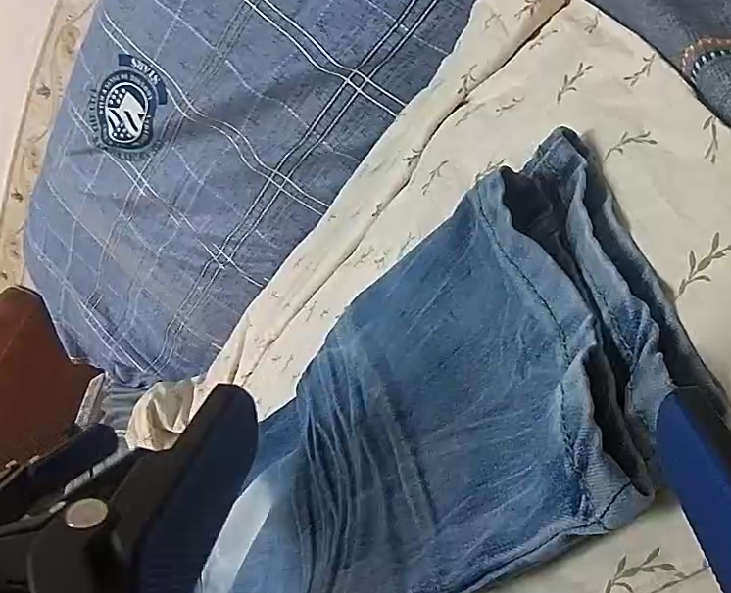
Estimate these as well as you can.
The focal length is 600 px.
Now find how far the point at <211, 481> is from the point at <305, 12>. (in millimeters) Digits only. -> 548
Tell me the distance from the viewpoint to the point at <211, 481>. (in millimeters) Digits only. -> 98
I need to know: is the point at <221, 275> nearer the camera than the point at <484, 9> is? Return a boolean. -> false
How far does the point at <305, 12> lie from the point of view of this shot, in millimeters? Digits only. -> 549
How far away from the viewer does the point at <428, 43> sit, in millimeters? Digits only. -> 516
Work out how far the point at <485, 76> is from the camera's viewpoint. (in millimeters) Digits only. -> 384
How far apart are the point at <484, 9> and the point at <221, 275> in real space, point to point, in millimeters? Digits only. -> 488
Give me the depth of the point at <560, 99>. (in millimeters) Digits only. -> 286
